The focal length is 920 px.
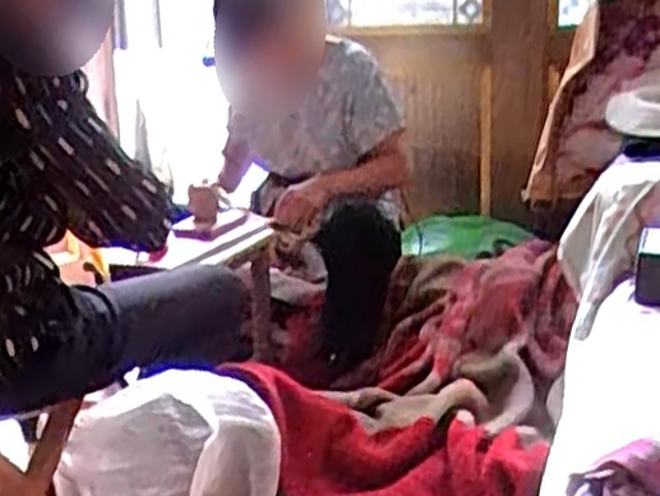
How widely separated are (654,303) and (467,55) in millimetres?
511

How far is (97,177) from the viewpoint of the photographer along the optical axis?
0.962m

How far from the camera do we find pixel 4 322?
3.302ft

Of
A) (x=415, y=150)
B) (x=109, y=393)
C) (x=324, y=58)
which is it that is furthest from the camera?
(x=415, y=150)

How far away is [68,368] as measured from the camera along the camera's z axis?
1.075m

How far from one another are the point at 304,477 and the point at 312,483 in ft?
0.045

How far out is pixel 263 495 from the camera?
117.0 centimetres

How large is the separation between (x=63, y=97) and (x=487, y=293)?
947 mm

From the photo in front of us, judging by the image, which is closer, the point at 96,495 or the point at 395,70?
the point at 96,495

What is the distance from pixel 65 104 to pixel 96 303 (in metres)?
0.297

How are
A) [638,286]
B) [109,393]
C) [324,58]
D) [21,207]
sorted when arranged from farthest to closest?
1. [324,58]
2. [638,286]
3. [109,393]
4. [21,207]

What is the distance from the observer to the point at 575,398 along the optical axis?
52.08 inches

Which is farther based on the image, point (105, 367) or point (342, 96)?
point (342, 96)

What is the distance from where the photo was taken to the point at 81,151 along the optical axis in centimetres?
94.6

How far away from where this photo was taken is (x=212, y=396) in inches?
43.70

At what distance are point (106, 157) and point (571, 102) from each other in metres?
0.752

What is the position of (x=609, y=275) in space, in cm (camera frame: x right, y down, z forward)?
(39.9, 3.9, 129.6)

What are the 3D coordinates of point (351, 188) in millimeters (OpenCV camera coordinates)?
(37, -102, 1575)

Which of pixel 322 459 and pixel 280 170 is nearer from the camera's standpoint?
pixel 322 459

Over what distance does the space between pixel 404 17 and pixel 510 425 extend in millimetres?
795

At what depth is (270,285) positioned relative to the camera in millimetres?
1679

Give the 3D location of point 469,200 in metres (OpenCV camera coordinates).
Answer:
(0.334, -0.115, 2.191)

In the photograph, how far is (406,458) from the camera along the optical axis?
1357 mm
